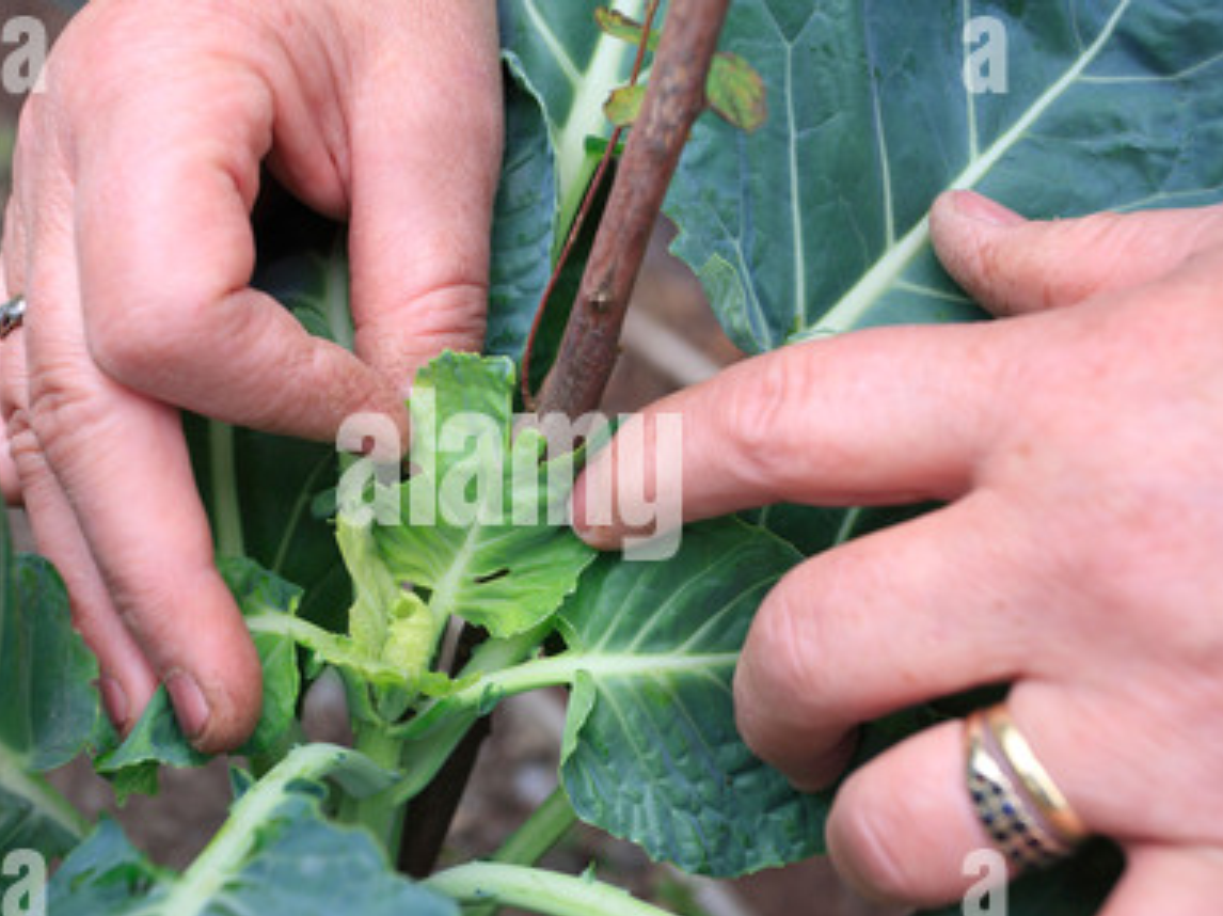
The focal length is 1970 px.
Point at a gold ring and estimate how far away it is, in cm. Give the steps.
Position in the image: (1016, 792)
Opposite edges: (974, 712), (1054, 859)
Span in pixels = √((1054 - 974)² + (859 - 712)²) = 167 px
Real span ≈ 2.0 cm
Distance = focal length · real span / span in pixels = 1970 · 2.0 / 167 = 23.6 cm
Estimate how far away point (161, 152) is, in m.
0.264
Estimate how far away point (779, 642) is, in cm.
25.0
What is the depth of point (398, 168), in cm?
28.4
